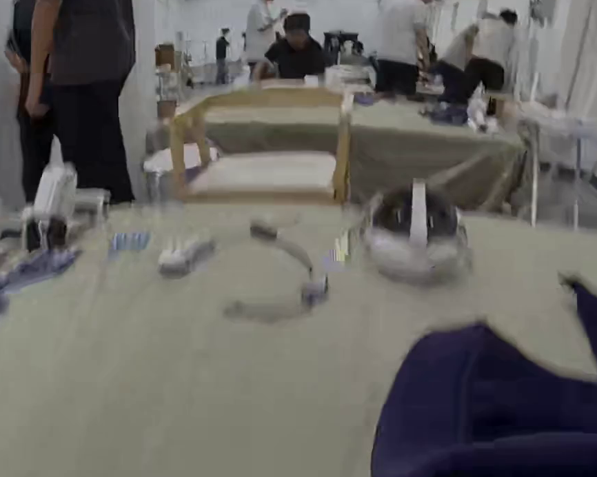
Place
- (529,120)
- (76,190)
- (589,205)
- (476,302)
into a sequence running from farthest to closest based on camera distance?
(589,205) → (529,120) → (76,190) → (476,302)

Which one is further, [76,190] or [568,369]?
[76,190]

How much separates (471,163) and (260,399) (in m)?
1.801

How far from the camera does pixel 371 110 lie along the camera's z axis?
2365 millimetres

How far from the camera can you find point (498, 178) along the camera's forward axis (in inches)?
73.89

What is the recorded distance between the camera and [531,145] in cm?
178.3

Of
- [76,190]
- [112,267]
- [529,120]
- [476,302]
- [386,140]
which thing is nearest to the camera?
[476,302]

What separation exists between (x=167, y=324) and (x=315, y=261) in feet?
0.924

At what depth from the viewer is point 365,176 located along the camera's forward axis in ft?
6.499

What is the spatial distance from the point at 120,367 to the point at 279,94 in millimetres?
1222

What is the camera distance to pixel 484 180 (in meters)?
1.894

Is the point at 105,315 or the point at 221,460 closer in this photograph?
the point at 221,460

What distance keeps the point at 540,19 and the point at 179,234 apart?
3934mm

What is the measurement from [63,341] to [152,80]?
11.650 feet

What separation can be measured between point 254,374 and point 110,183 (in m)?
1.101

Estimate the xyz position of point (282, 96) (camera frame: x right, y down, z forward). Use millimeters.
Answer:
(-80, -544, 1478)

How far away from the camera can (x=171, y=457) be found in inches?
14.24

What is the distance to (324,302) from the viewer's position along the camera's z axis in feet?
1.960

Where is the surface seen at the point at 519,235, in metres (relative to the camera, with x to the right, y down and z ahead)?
(0.511, -0.027, 0.827)

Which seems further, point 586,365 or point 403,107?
point 403,107

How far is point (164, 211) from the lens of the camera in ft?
3.298

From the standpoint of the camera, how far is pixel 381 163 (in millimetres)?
1940

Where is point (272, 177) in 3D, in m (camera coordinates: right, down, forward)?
(-0.087, -0.197, 1.281)
